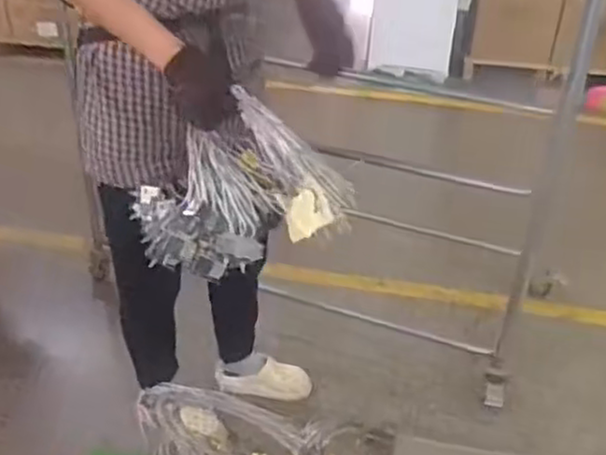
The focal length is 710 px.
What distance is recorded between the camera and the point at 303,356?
6.323 ft

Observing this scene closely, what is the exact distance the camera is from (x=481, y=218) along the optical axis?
2206 millimetres

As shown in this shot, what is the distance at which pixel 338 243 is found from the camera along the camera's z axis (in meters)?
2.221

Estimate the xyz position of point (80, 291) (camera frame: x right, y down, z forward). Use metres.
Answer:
(-0.653, 0.194, 2.102)

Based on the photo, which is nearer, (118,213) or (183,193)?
(183,193)

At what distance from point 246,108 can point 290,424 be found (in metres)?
0.606

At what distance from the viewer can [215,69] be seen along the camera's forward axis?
1.225m

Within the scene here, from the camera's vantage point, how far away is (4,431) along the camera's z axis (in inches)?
63.94

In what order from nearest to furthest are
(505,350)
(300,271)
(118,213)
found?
(118,213)
(505,350)
(300,271)

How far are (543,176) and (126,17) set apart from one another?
1488 millimetres

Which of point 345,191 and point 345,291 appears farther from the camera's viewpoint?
point 345,291

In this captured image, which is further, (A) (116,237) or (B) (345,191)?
(A) (116,237)

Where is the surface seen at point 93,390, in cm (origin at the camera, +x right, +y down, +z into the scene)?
(-62.0, 48.5, 208.8)

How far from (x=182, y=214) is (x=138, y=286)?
0.394 meters

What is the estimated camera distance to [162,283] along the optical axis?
149.9cm

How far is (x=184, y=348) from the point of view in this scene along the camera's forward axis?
168.8cm

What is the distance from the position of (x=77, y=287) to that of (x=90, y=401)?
0.337 m

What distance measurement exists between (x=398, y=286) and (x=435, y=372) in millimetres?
334

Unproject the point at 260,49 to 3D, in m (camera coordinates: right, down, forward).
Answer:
(-0.079, -0.323, 1.364)

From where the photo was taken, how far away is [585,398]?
2006mm

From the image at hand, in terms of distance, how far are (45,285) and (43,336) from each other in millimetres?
145

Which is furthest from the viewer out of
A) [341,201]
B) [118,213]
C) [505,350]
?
[505,350]

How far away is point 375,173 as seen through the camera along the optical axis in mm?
2196
